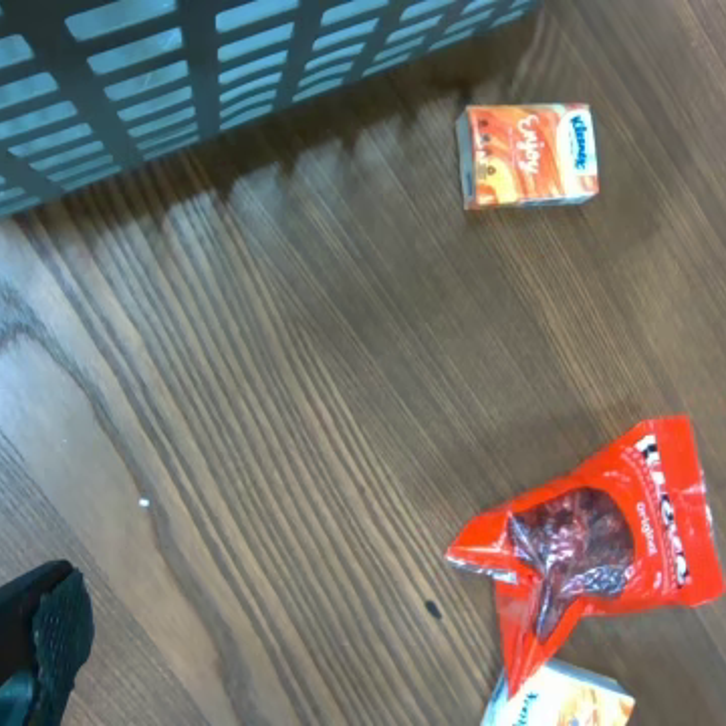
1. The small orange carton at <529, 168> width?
3.0 in
